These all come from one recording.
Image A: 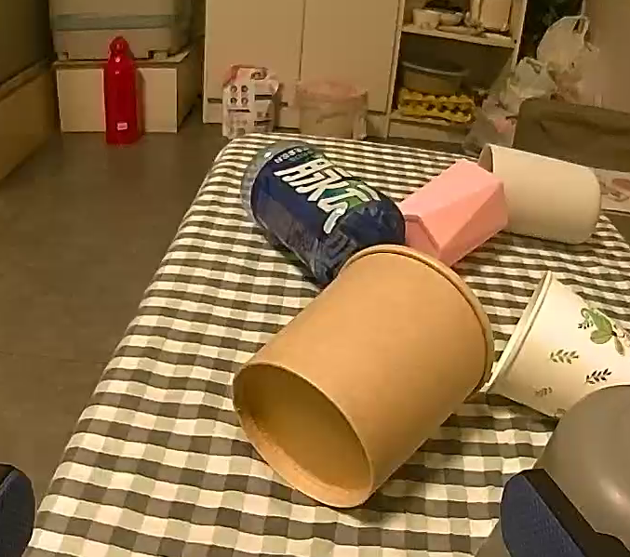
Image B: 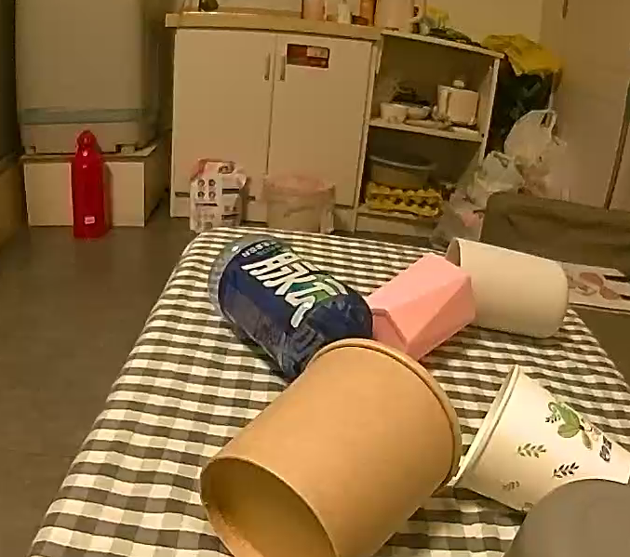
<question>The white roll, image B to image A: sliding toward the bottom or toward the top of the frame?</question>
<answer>Toward the top.</answer>
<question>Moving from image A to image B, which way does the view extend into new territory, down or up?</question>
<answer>Up.</answer>
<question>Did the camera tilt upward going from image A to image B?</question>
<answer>Yes.</answer>
